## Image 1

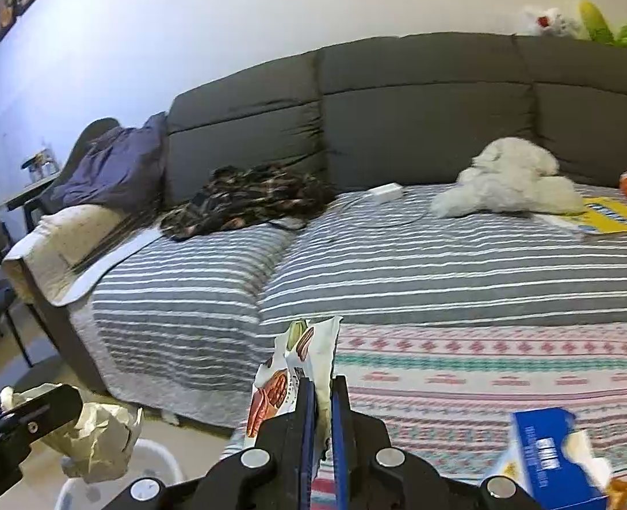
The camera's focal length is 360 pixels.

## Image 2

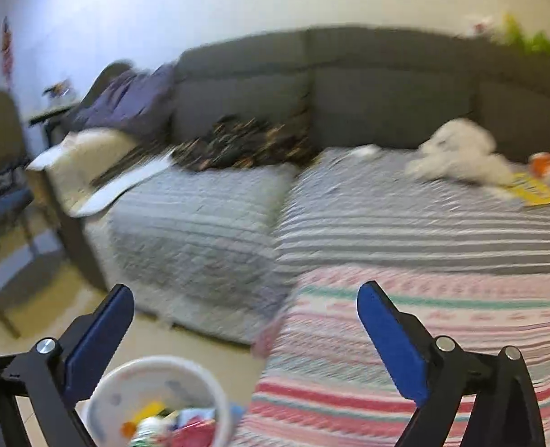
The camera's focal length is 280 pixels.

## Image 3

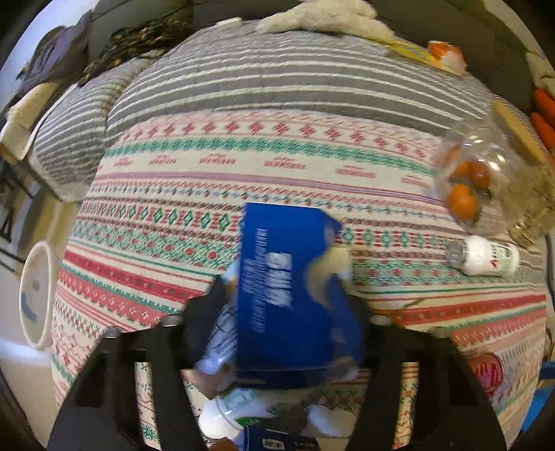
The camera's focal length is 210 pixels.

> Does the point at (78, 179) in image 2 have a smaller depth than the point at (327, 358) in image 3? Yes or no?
No
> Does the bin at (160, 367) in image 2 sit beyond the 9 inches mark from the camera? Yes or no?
Yes
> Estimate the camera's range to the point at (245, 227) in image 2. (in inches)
About 20 inches
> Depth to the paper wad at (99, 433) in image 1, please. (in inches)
About 5 inches
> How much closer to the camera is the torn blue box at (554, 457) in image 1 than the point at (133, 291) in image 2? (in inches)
20 inches
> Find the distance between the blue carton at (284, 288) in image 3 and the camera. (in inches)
About 4 inches
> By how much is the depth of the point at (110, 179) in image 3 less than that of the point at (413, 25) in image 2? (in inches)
23 inches
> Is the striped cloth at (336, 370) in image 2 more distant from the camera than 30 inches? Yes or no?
No
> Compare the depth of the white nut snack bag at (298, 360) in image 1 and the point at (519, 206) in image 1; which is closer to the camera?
The white nut snack bag at (298, 360) in image 1
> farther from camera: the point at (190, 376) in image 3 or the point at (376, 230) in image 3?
The point at (376, 230) in image 3
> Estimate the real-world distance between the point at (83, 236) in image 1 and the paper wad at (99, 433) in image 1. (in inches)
About 33 inches
